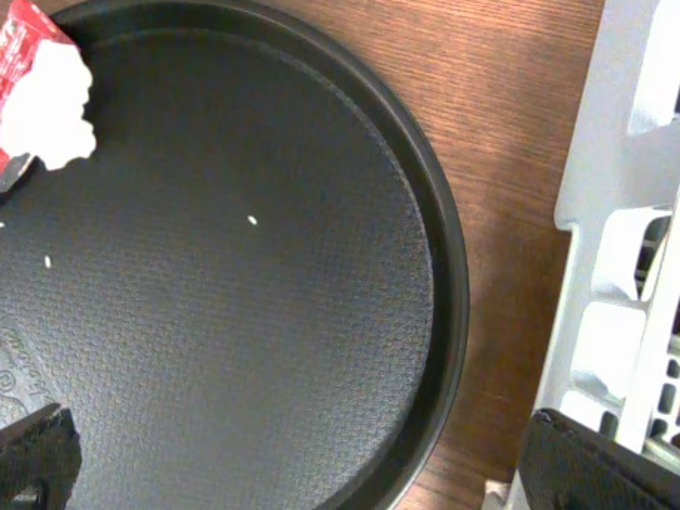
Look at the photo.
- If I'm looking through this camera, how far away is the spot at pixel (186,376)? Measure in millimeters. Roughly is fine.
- About 289 mm
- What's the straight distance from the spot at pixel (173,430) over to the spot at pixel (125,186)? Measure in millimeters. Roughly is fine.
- About 155 mm
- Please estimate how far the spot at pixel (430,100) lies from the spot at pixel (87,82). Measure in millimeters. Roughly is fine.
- About 206 mm
